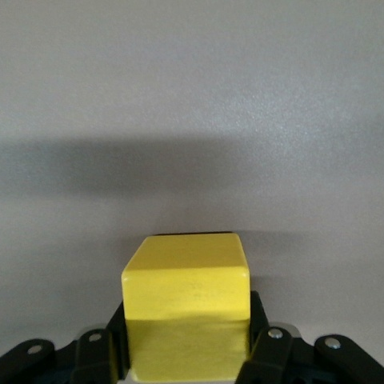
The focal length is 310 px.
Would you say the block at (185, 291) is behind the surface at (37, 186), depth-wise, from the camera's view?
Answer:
No
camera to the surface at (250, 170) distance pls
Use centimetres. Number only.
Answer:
15.7
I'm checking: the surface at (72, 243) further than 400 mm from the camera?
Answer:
No
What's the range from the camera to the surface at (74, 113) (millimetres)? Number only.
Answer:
158
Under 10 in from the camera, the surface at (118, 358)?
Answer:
Yes
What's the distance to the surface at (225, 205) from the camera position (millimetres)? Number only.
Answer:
160
